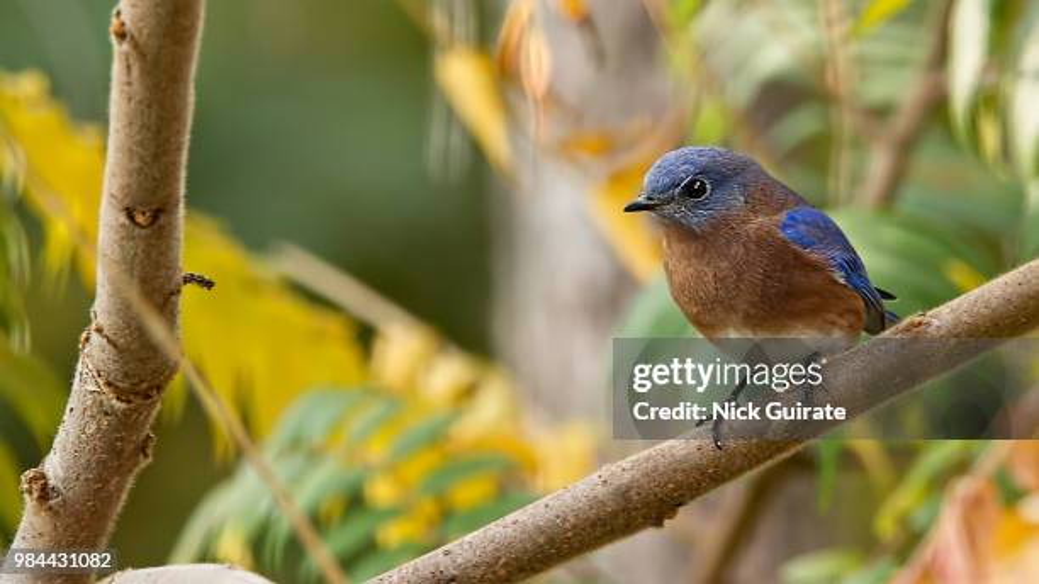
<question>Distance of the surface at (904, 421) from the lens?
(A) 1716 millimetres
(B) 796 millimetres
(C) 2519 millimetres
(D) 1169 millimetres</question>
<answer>B</answer>
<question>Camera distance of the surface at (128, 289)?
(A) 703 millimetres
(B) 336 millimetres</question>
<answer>A</answer>
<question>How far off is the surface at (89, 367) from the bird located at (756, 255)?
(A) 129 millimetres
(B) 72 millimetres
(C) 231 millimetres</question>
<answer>C</answer>
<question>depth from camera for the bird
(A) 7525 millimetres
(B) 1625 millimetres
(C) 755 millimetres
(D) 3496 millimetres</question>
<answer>C</answer>
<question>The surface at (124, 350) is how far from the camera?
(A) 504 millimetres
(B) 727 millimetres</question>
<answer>B</answer>
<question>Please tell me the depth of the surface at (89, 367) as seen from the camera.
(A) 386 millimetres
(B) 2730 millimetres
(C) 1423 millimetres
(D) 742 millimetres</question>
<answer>D</answer>
